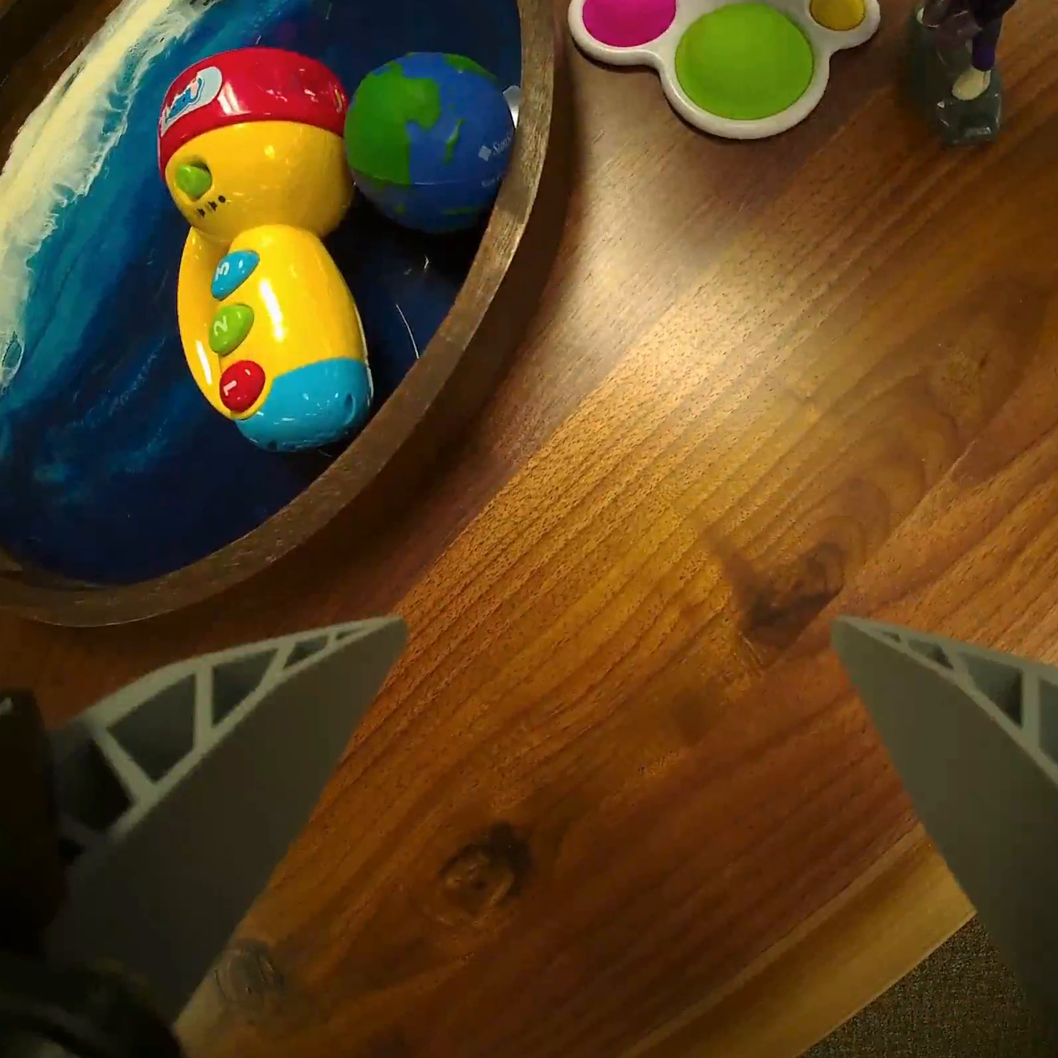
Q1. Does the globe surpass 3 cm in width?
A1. Yep.

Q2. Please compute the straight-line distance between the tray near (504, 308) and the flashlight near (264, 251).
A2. Approx. 8.8 cm.

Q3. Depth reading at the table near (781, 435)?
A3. Approx. 25.5 cm.

